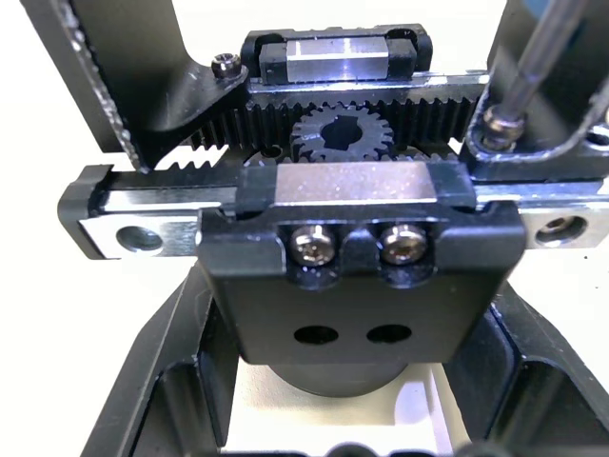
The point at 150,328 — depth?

65 mm

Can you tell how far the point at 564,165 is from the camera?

51 mm

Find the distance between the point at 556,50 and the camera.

38 mm

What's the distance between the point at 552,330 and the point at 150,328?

68 mm

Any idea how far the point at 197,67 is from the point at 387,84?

35 mm

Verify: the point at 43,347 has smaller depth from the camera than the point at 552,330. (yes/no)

no

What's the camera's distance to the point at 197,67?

66 mm

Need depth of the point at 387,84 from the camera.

71 mm

